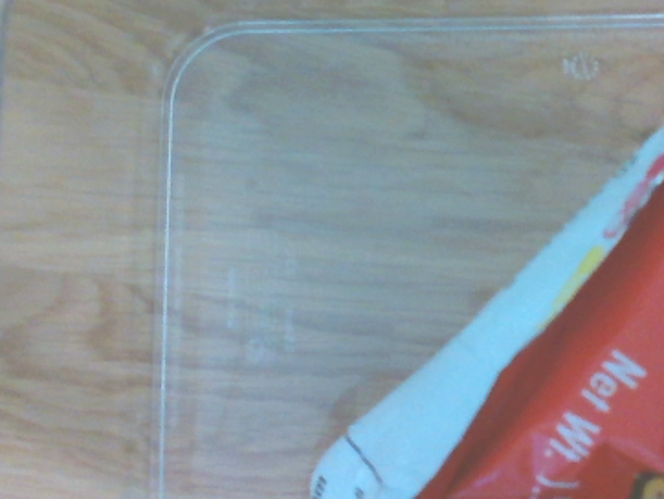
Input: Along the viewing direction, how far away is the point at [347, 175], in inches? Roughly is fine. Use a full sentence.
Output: The camera depth at the point at [347, 175] is 13 inches.
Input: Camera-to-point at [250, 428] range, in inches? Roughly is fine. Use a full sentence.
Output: The camera depth at the point at [250, 428] is 13 inches.
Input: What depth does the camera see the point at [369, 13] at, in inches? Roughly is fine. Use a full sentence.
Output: The distance between the camera and the point at [369, 13] comes out to 13 inches.
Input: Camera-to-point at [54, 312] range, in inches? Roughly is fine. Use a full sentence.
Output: By my estimate, the point at [54, 312] is 13 inches from the camera.
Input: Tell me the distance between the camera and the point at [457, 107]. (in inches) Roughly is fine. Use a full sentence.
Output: The depth of the point at [457, 107] is 12 inches.
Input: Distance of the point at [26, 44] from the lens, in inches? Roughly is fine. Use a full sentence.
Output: The distance from the camera to the point at [26, 44] is 13 inches.
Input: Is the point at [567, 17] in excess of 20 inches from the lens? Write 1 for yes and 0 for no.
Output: 0
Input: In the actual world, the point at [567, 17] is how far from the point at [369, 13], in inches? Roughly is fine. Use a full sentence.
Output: Going straight from the point at [567, 17] to the point at [369, 13] covers 2 inches.
